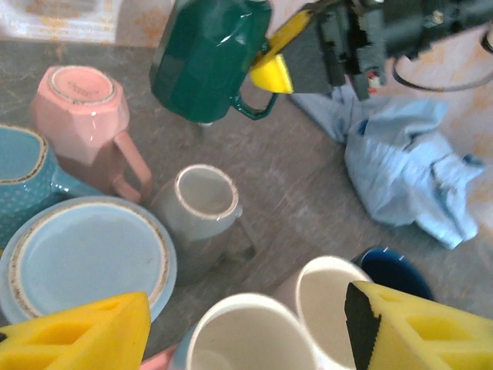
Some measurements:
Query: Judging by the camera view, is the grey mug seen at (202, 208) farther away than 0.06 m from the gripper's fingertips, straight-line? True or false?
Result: True.
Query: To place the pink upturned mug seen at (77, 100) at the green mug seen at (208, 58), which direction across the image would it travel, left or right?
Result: Right.
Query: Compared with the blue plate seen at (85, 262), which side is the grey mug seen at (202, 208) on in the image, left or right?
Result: Right.
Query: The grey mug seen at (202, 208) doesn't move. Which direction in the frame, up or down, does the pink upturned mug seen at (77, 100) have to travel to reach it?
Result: Down.
